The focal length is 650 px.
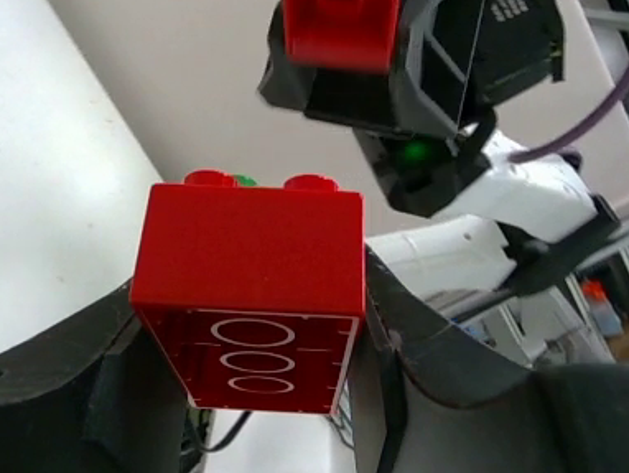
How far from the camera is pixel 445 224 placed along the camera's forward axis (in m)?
0.57

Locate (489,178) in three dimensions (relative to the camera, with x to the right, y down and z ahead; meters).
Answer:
(0.121, -0.040, 0.447)

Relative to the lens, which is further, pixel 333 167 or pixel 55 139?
pixel 333 167

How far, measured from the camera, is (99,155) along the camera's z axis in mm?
645

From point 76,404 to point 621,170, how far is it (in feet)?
2.90

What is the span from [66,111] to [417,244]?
0.36 metres

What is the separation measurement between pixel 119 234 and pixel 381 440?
1.848 ft

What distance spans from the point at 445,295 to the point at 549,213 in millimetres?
286

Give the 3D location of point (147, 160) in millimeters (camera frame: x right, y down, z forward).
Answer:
(-201, -92, 767)

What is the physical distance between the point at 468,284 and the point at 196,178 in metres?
0.50

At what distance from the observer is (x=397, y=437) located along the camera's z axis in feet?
0.23

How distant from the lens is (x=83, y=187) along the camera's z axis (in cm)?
58.5

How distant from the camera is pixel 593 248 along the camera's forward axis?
566mm

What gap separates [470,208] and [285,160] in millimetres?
377

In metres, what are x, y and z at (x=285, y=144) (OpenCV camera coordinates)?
(-0.037, -0.117, 0.805)

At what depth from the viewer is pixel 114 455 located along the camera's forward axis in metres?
0.08

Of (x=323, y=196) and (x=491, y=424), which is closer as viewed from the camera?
(x=491, y=424)

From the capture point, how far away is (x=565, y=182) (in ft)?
1.71

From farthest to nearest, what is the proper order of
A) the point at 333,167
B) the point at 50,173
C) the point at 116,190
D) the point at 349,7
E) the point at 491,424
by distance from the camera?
1. the point at 333,167
2. the point at 116,190
3. the point at 50,173
4. the point at 349,7
5. the point at 491,424

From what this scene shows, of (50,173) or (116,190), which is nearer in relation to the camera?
(50,173)

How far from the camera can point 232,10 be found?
2.435 ft

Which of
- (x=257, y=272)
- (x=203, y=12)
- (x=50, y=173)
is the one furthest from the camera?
(x=203, y=12)

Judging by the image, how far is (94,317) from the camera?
0.10 metres
